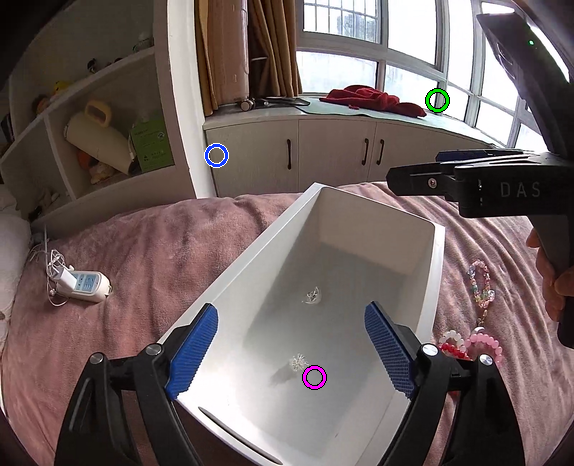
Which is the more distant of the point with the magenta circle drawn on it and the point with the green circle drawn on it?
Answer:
the point with the green circle drawn on it
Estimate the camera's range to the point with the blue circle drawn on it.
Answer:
approximately 77.1 cm
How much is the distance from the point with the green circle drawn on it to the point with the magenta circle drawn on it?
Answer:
approximately 219.6 cm
